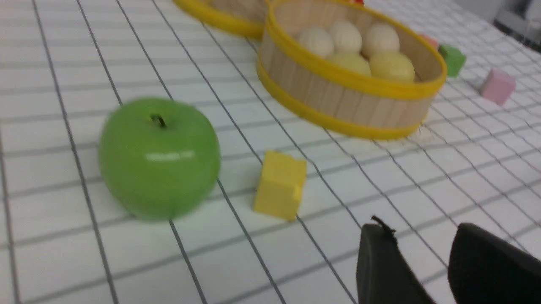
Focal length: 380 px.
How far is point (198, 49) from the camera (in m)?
0.453
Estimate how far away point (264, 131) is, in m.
0.372
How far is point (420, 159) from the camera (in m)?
0.402
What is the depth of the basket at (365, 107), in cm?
40.5
